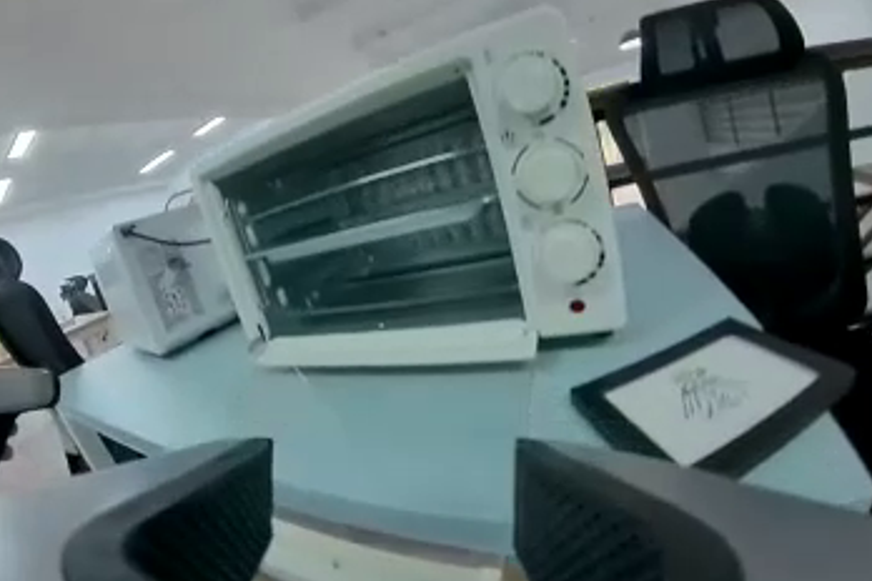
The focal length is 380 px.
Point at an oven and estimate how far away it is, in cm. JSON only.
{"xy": [414, 211], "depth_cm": 33.9}
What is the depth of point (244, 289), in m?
0.432
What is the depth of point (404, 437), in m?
0.254
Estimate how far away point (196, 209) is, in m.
0.655
